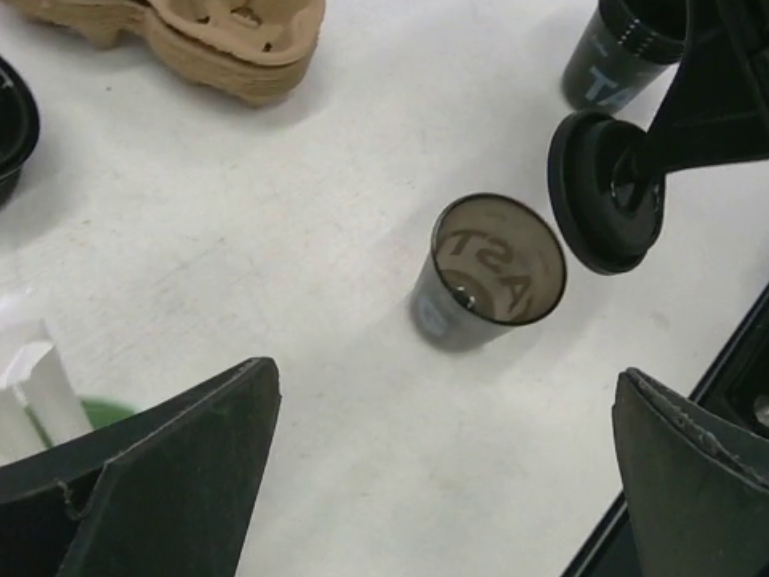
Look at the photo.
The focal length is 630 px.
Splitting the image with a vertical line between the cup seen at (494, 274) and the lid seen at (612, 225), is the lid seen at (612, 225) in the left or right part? right
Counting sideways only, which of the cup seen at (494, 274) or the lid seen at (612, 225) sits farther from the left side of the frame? the lid
